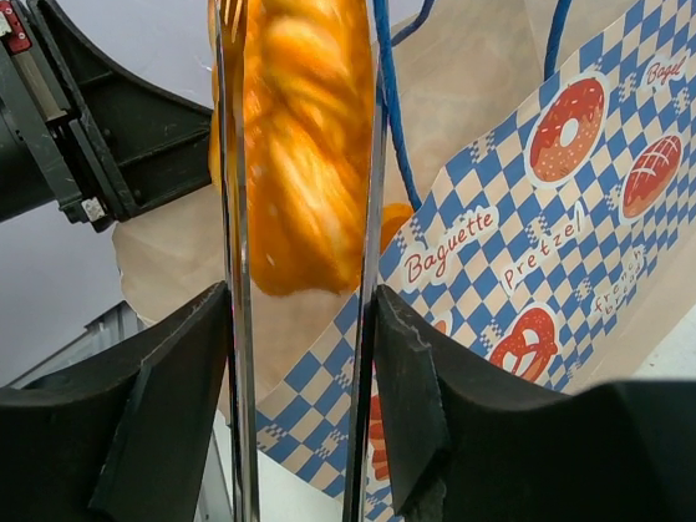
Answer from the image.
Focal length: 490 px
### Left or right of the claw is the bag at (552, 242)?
The answer is right.

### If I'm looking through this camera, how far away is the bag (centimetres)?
22.7 cm or so.

